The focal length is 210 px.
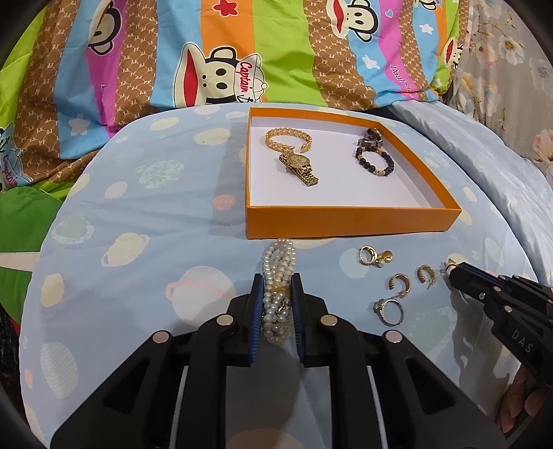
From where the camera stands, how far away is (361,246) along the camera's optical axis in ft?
0.509

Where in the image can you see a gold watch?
(294, 157)

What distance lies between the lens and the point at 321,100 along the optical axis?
45.3 centimetres

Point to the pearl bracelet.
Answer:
(278,273)

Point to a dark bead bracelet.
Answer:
[375, 161]

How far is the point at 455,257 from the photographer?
154 millimetres

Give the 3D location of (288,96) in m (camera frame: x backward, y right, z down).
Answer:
(-0.432, 0.027, -0.299)

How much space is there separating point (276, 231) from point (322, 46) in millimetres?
558

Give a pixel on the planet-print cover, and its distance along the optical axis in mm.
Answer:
(138, 263), 130 mm

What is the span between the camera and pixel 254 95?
0.414 meters

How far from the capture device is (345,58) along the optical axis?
0.425 meters

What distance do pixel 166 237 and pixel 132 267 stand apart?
0.119 feet

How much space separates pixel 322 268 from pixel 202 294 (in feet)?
0.269

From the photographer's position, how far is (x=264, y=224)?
0.140 m

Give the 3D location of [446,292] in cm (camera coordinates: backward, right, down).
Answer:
(-12.9, 14.3, 5.7)

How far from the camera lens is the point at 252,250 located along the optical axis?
0.484ft

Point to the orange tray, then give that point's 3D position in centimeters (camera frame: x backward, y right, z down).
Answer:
[349,223], at (-14.7, 5.3, -0.1)

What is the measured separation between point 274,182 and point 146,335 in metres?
0.165

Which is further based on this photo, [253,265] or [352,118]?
[352,118]

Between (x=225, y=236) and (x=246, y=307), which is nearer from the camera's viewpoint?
(x=246, y=307)

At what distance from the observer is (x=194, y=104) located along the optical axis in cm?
38.6

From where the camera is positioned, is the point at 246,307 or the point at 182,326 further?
the point at 182,326
